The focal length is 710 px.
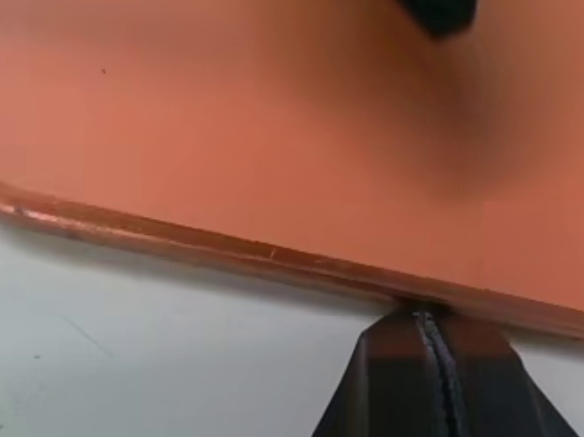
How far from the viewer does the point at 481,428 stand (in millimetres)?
63

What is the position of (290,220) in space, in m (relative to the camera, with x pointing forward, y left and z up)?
(0.089, 0.000, 0.000)

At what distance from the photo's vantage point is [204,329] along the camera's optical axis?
9.0 cm

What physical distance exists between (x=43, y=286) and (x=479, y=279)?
0.06m

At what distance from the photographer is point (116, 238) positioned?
89 mm

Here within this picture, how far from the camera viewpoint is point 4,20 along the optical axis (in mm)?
86

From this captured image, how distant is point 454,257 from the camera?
0.300ft

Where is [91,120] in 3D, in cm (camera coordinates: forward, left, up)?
(8.7, 2.3, 1.1)

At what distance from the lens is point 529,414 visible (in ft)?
0.21

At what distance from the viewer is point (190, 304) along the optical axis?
90 millimetres

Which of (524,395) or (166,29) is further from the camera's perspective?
(166,29)

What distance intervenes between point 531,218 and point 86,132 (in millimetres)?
58

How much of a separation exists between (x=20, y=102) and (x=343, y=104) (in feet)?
0.13

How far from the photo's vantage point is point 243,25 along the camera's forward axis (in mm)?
94

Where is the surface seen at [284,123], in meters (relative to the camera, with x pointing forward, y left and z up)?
(0.091, 0.001, 0.012)

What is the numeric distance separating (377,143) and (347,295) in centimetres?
2.0

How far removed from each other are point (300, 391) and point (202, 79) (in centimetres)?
4.1

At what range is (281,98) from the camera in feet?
0.30

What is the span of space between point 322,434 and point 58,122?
0.05m

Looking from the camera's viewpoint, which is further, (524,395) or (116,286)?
(116,286)
